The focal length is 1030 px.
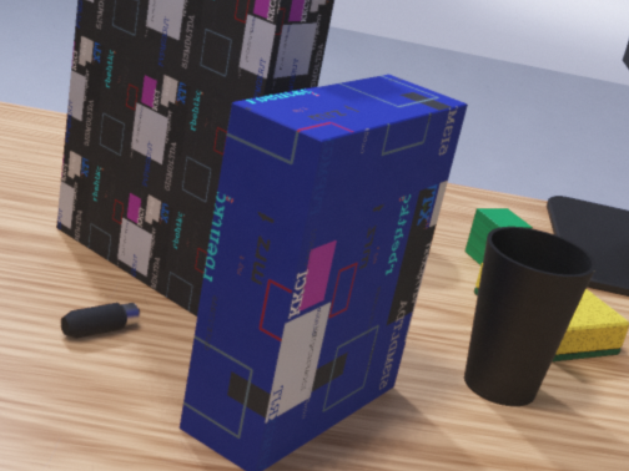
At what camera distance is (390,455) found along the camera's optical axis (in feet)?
2.096

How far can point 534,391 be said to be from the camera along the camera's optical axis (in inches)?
28.41

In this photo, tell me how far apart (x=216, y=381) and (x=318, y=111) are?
0.551 feet

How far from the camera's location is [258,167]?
53.9 cm

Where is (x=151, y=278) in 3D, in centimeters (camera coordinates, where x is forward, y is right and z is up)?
(77.5, -12.2, -3.2)

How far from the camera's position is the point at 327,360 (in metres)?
0.612

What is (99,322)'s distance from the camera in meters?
0.694

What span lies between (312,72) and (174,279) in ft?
0.613

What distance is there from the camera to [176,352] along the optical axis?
2.309ft

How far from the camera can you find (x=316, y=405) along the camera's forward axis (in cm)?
62.4

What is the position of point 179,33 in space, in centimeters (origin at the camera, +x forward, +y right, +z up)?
(70.4, -9.2, 13.8)

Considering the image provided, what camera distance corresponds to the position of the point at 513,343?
69.3 centimetres

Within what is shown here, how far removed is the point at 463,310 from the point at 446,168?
0.232 m

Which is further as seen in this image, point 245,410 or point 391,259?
point 391,259

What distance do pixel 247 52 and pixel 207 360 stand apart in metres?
0.205
